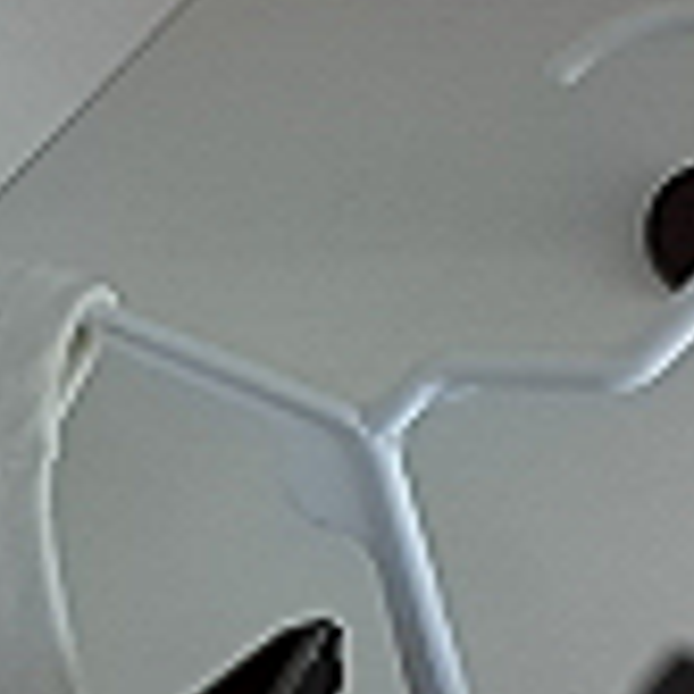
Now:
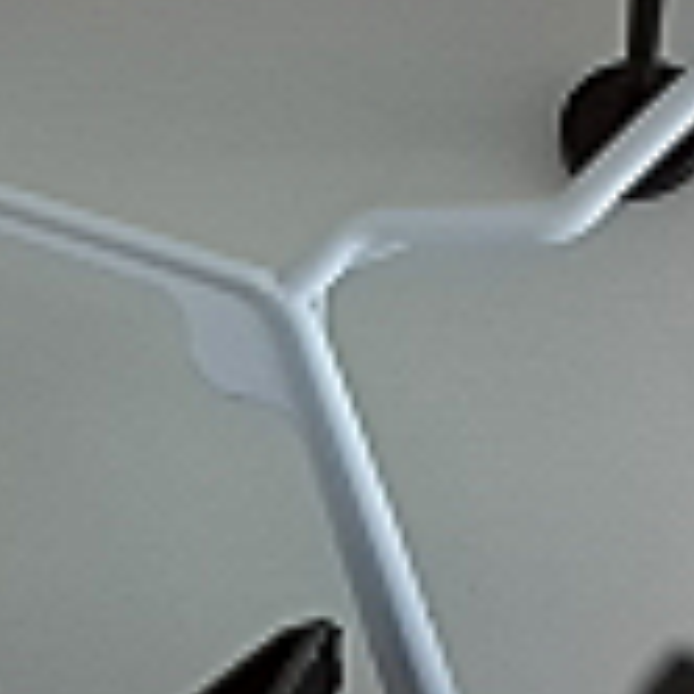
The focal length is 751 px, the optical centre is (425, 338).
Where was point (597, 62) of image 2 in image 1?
[682, 163]
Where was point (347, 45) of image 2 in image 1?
[437, 150]
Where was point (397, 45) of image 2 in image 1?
[485, 149]
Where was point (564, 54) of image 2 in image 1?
[651, 153]
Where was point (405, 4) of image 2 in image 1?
[493, 107]
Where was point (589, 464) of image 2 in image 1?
[680, 571]
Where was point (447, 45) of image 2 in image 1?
[534, 148]
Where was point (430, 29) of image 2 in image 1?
[517, 132]
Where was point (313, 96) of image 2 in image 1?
[406, 201]
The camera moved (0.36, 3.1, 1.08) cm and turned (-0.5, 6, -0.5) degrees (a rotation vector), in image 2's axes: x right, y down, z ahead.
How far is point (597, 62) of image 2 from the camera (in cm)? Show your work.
Match in image 1: (682, 163)
Lens distortion: small
Corrected for the turn = (682, 163) rotated by (0.5, -6, 0.5) degrees = (599, 163)
Parallax in y = 163 - 62 = 101 px
Pixels from centre = 163 - 338 = -175 px
Depth = (focal length · move down - pixels from centre · move ahead) / parallax = (751 · 3.1 - (-175) · 1.08) / 101 = (2328.1 - (-189)) / 101 = 2517.1 / 101 = 24.9 cm
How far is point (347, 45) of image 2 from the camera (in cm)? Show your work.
Match in image 1: (437, 150)
Lens distortion: small
Corrected for the turn = (437, 150) rotated by (0.5, -6, 0.5) degrees = (360, 142)
Parallax in y = 142 - 45 = 97 px
Pixels from centre = 142 - 338 = -196 px
Depth = (focal length · move down - pixels from centre · move ahead) / parallax = (751 · 3.1 - (-196) · 1.08) / 97 = (2328.1 - (-211.68)) / 97 = 2539.78 / 97 = 26.2 cm
